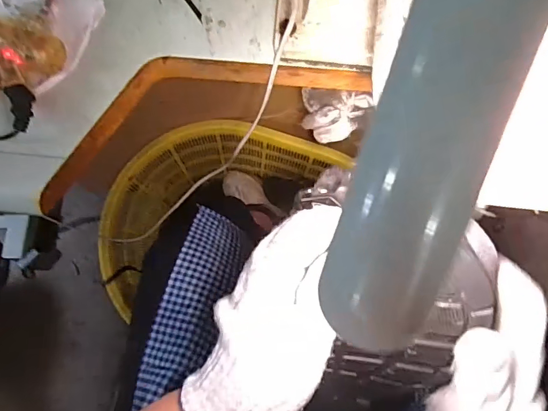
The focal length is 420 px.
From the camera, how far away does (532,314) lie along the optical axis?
0.881 ft

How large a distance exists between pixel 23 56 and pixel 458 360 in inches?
16.36

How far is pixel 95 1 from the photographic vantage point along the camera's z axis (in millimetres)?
414

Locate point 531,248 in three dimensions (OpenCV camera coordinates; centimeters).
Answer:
(69.0, 11.4, 116.5)

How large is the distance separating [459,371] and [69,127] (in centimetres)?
37.0

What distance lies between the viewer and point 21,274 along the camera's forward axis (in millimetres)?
1136

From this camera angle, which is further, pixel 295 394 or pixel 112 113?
pixel 112 113

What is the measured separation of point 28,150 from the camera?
0.380 meters

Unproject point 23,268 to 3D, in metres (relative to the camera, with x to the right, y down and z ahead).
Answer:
(-0.670, 0.167, 1.092)

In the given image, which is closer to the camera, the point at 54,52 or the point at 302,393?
the point at 302,393

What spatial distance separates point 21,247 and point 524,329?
1.155 m

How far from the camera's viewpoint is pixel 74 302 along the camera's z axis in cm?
123.5

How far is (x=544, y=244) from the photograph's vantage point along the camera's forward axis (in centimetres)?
114.8

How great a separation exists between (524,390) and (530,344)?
0.090 feet

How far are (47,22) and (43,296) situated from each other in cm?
100.0

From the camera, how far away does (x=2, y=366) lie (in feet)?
3.920

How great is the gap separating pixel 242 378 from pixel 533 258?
3.927 ft

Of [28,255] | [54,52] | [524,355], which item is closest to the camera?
[524,355]

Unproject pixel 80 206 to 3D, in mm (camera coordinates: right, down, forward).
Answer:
(-576, 2, 1216)

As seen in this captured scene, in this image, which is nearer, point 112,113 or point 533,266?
point 112,113

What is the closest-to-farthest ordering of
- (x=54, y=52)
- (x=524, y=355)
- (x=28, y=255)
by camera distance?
(x=524, y=355) < (x=54, y=52) < (x=28, y=255)

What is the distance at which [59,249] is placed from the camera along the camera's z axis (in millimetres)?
1176

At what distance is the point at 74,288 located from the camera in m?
1.230
